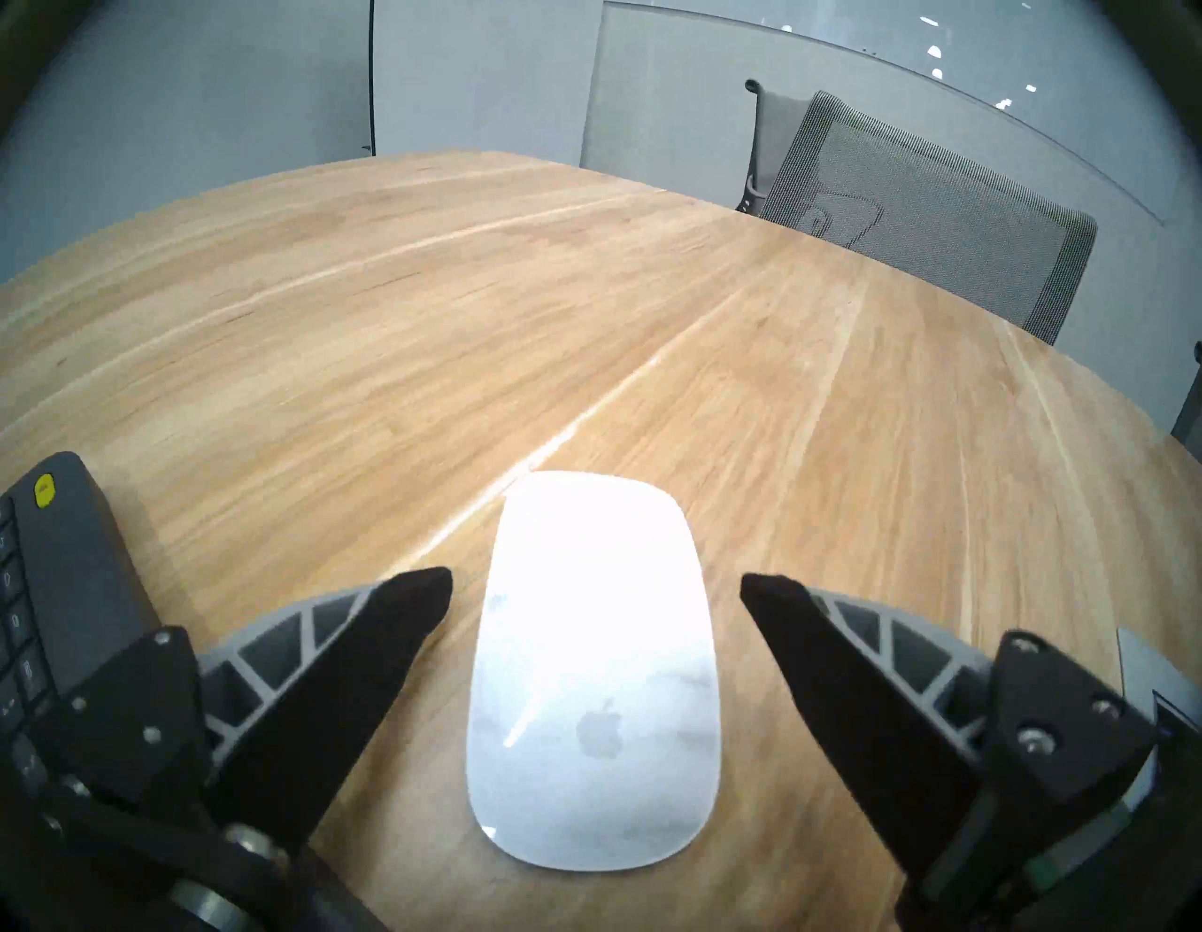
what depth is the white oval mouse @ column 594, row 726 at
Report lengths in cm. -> The white oval mouse @ column 594, row 726 is at a depth of 9.7cm.
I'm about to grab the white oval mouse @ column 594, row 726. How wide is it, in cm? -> The white oval mouse @ column 594, row 726 is approximately 5.8cm in width.
